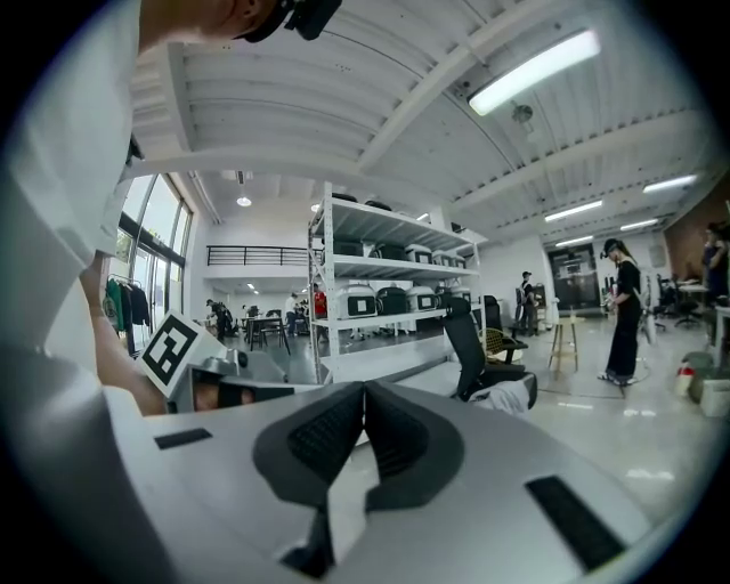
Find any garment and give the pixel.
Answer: <509, 395>
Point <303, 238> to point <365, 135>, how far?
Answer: 5.78 metres.
